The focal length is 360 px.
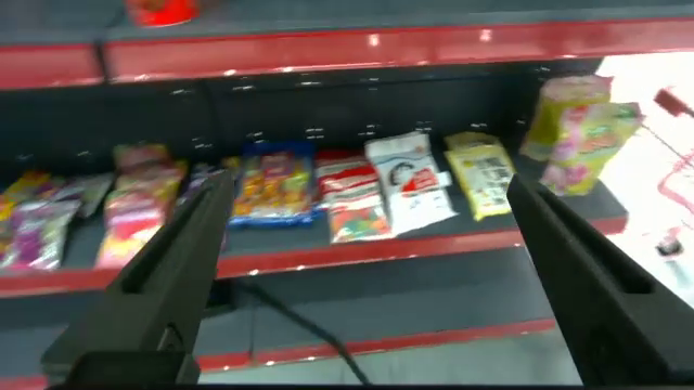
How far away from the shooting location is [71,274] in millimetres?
660

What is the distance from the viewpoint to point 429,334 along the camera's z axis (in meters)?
0.98

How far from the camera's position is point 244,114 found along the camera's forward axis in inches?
30.42

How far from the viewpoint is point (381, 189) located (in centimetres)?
74.6

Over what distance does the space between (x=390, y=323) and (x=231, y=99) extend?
70.7 centimetres

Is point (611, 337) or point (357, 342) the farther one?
point (357, 342)

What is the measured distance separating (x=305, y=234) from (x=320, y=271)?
1.372 feet

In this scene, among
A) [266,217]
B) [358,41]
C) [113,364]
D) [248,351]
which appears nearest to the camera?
[113,364]

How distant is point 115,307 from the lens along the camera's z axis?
0.239ft

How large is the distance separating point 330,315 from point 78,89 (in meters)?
0.79

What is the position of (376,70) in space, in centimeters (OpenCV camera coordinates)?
(6.5, -27.2, 73.6)

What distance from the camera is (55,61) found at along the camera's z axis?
1.193 feet

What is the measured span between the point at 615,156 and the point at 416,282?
1.928 feet

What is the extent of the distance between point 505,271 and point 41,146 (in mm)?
1246

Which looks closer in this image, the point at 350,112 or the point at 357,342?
the point at 350,112

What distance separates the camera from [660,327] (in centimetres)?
7.1

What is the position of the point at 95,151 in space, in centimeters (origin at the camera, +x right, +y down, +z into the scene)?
(-56.2, -11.6, 80.0)

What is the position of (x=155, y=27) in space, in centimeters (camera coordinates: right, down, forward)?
(-20.3, -18.8, 37.9)

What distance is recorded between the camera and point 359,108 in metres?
0.80

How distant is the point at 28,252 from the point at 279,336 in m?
0.57

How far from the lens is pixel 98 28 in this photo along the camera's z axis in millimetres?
381

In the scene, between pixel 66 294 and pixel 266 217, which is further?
pixel 66 294

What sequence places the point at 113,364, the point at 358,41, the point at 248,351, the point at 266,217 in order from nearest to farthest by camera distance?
the point at 113,364 → the point at 358,41 → the point at 266,217 → the point at 248,351
